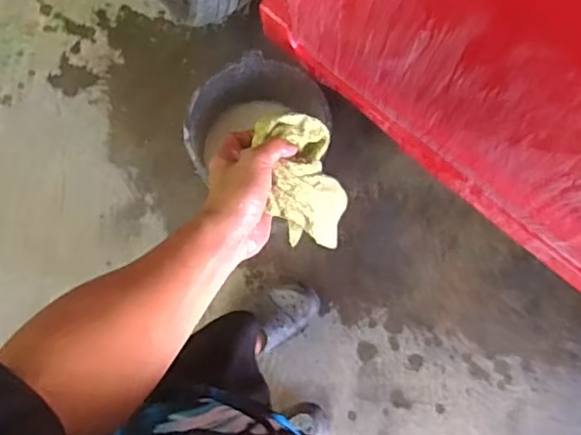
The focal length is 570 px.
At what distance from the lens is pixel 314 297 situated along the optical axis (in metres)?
1.340

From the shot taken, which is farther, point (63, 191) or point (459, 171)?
point (63, 191)

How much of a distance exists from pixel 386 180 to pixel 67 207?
0.817 metres

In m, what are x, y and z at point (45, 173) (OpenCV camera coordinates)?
(-0.622, -0.116, 1.462)

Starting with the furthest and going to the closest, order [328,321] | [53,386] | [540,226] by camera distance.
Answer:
1. [328,321]
2. [540,226]
3. [53,386]

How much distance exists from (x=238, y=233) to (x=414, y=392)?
104.4 cm

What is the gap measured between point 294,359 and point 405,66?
73.7 cm

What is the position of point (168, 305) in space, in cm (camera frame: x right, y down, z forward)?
(-9.1, 6.5, 43.7)

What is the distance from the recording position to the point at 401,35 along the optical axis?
3.068ft

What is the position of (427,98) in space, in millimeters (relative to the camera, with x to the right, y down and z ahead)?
(259, -226, 1052)

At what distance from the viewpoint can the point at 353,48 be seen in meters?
1.085

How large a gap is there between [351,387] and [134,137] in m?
0.826

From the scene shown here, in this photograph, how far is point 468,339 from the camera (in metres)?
1.426

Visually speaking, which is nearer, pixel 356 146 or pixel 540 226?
pixel 540 226

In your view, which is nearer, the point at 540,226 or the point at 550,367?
the point at 540,226

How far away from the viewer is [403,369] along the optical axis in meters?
1.408

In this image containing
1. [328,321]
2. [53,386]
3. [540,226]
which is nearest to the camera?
[53,386]

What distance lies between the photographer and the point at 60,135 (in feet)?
4.841

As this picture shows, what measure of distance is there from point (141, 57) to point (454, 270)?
100.1 cm

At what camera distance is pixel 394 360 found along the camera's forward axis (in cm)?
141.1

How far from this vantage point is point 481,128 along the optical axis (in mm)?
1006

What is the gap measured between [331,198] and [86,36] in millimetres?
1168

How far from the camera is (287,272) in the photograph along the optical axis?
1.420 m
